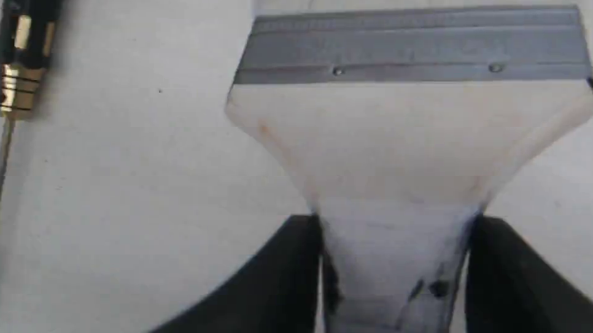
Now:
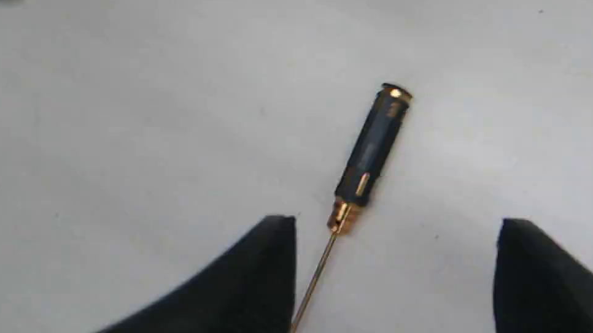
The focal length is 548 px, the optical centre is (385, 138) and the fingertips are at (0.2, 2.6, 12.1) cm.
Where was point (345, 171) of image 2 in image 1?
[0, 20]
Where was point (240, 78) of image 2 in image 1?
out of view
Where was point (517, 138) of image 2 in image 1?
out of view
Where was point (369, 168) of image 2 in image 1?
[29, 8]
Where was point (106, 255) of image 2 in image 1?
out of view
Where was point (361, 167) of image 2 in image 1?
[15, 6]
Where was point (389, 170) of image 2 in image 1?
[77, 14]
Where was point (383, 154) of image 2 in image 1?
out of view
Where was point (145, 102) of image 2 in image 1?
out of view
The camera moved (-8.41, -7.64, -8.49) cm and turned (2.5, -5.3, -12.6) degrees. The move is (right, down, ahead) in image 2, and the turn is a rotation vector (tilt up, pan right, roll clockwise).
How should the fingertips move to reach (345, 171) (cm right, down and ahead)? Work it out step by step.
Match in image 1: (0, 20)
Lens distortion: small
Corrected for the turn = (0, 20) rotated by (-2.5, 5.3, 12.6) degrees = (104, -20)
Shift in x = 104 - 345 = -241 px
Pixels from centre = 104 - 385 = -281 px
Depth = (focal length × move right - pixels from centre × move ahead) / shift = (548 × (-8.41) - (-281) × (-8.49)) / (-241) = (-4608.68 - 2385.69) / (-241) = -6994.37 / (-241) = 29.0 cm
Right of the camera = (x - centre x) × depth / focal length = (345 - 385) × 29.0 / 548 = -2.1 cm
Down from the camera = (y - centre y) × depth / focal length = (171 - 138) × 29.0 / 548 = 1.7 cm
From the fingertips = (right, down, depth) - fingertips = (-2.1, 1.7, 29.0) - (0.2, 2.6, 12.1) = (-2.3, -0.9, 16.9) cm
Between the fingers? no
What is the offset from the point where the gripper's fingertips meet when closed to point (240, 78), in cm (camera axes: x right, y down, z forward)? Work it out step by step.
Match in image 1: out of view, so can't triangulate
Depth by eye ≈ 31.6 cm
Right of the camera = (x - centre x) × depth / focal length = (240 - 385) × 31.6 / 548 = -8.4 cm
Down from the camera = (y - centre y) × depth / focal length = (78 - 138) × 31.6 / 548 = -3.5 cm
From the fingertips = (right, down, depth) - fingertips = (-8.4, -3.5, 31.6) - (0.2, 2.6, 12.1) = (-8.6, -6.1, 19.5) cm
Between the fingers? no
